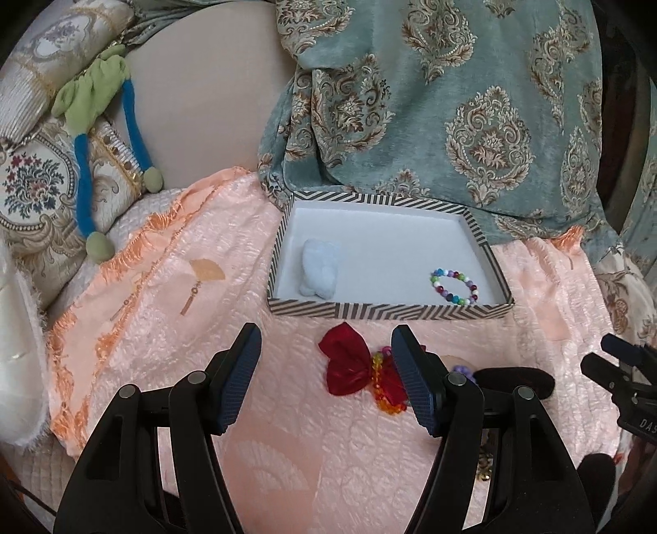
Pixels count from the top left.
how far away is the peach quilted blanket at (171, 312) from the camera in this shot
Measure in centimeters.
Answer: 29.3 cm
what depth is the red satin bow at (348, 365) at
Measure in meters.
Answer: 0.241 m
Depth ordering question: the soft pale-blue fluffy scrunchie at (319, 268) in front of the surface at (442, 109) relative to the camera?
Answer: Yes
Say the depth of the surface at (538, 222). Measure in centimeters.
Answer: 43.0 cm
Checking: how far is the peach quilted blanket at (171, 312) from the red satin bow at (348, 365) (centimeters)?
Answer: 23.8 cm
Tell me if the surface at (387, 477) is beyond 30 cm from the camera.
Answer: No
